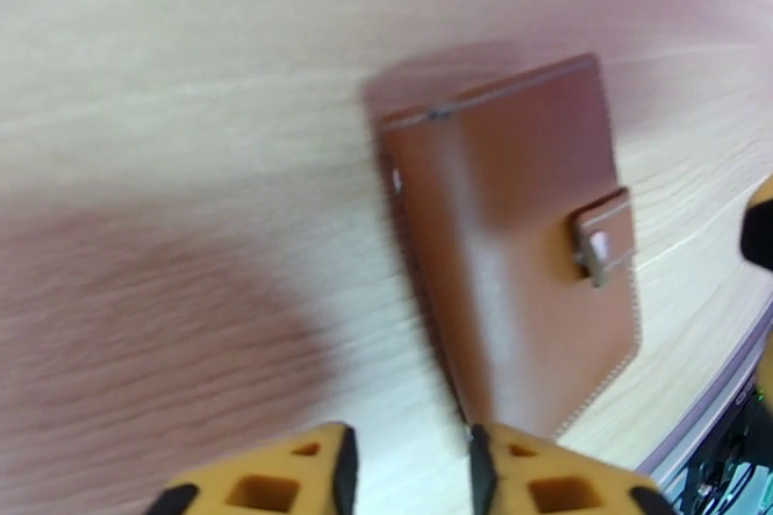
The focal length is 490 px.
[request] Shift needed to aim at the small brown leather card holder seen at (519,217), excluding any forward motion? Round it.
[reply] 0.02 metres right, then 0.03 metres up.
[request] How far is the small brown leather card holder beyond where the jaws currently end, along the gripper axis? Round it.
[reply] 0.04 metres.
